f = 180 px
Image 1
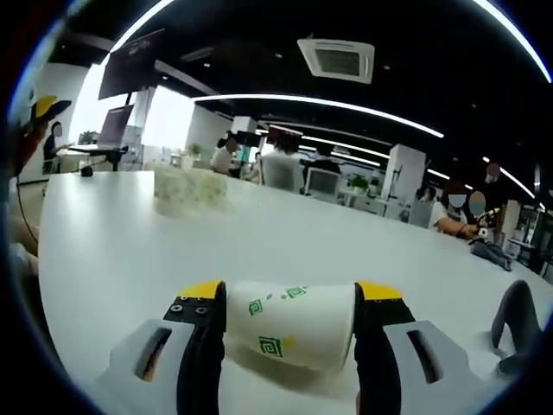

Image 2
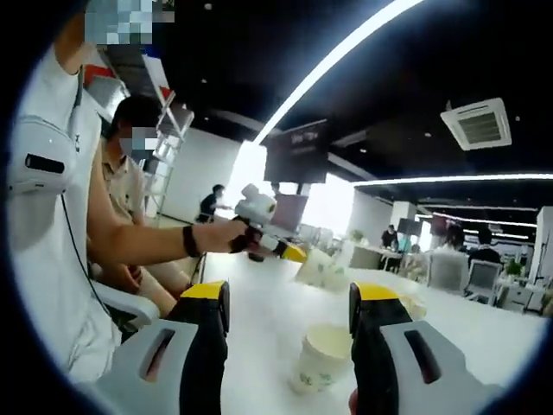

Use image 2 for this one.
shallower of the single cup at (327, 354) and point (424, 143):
the single cup at (327, 354)
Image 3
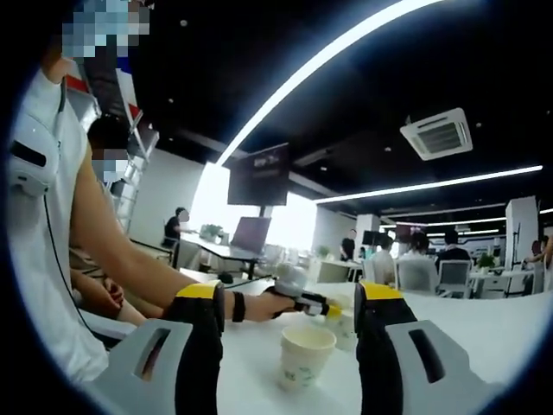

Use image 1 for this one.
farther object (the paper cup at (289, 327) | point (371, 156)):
point (371, 156)
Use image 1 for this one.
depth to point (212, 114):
5.55 meters
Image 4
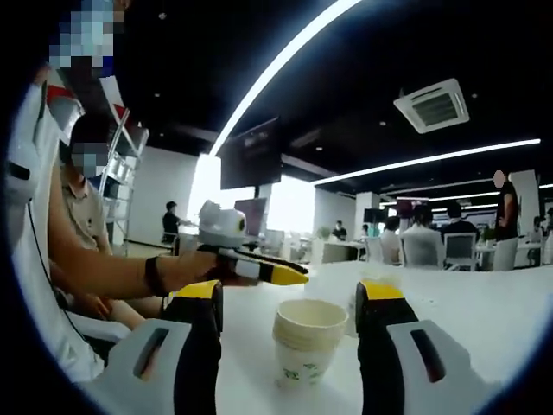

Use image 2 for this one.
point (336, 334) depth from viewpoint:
0.17 meters
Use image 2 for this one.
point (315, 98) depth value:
2.81 meters
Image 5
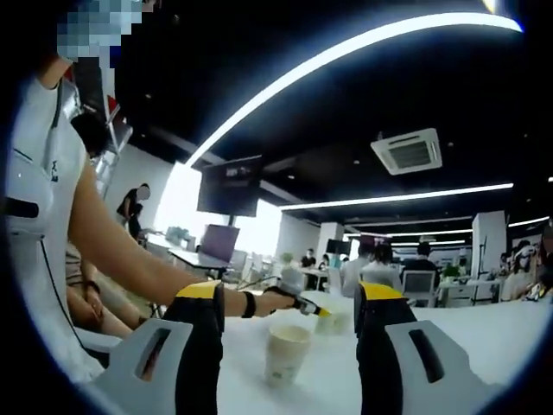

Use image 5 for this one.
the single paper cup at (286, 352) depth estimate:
0.21 meters
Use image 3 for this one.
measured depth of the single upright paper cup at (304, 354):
0.16 meters
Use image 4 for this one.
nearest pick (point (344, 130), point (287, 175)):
point (344, 130)
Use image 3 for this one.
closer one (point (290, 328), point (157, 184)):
point (290, 328)
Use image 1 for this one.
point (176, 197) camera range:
0.34 meters
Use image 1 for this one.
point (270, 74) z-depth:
3.25 meters
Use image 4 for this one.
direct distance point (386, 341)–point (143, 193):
5.53 meters
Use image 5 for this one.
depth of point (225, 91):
2.36 meters
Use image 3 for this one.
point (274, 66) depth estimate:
1.93 meters
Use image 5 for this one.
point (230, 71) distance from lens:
1.98 meters
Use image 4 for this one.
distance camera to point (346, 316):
0.16 meters
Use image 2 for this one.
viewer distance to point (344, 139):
3.89 meters
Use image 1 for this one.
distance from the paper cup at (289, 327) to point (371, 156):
5.75 meters
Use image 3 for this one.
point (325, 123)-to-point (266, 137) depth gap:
0.79 meters
